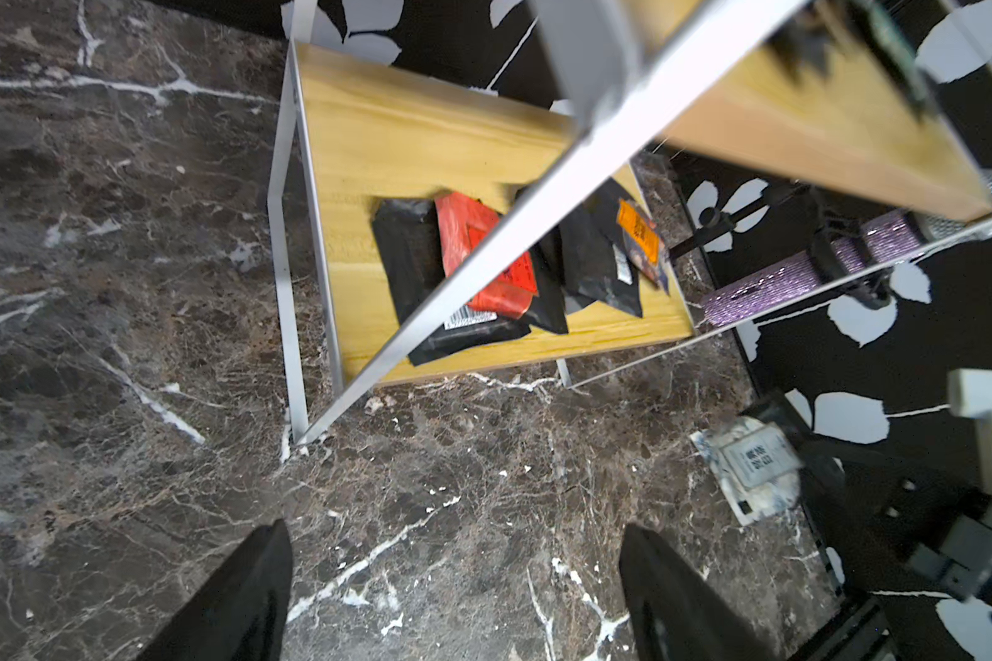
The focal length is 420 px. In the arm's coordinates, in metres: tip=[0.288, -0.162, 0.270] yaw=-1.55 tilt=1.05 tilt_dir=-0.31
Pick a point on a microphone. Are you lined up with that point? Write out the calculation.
Microphone: at (899, 232)
Going straight down, the gripper lands at: (289, 549)
Gap right in the picture ≈ 0.394 m
Gap up in the picture ≈ 0.214 m
Picture right, in the arm's axes = (cos(yaw), sin(yaw)) = (cos(-1.55), sin(-1.55)) = (0.021, -1.000)
Picture up, in the arm's axes = (-sin(yaw), cos(yaw)) = (1.000, 0.021)
Move = gap right × picture right + gap up × picture up = 0.394 × (0.021, -1.000) + 0.214 × (1.000, 0.021) = (0.222, -0.390) m
Goal = tip + move = (0.288, -0.162) + (0.222, -0.390) = (0.510, -0.552) m
Distance to move = √(0.222² + (-0.390)²) = 0.449 m
Lined up (within 0.02 m)? 0.449 ≥ 0.02, so no
